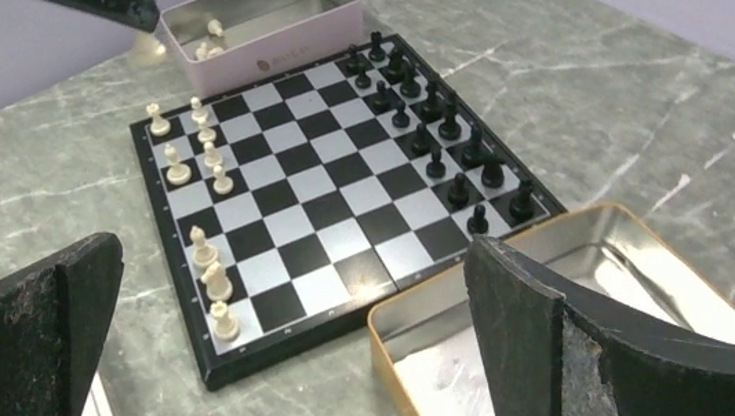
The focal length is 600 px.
measured depth of pixel (x=301, y=369): 39.6 cm
distance pixel (x=691, y=66) to pixel (x=505, y=57): 16.6 cm
closest between pixel (x=492, y=215) and pixel (x=505, y=57): pixel (x=492, y=215)
camera depth of pixel (x=392, y=37): 60.7 cm
Euclidean pixel (x=266, y=387)–pixel (x=392, y=37): 37.4 cm
nearer to lens (pixel (x=691, y=66) / pixel (x=266, y=387)): pixel (x=266, y=387)
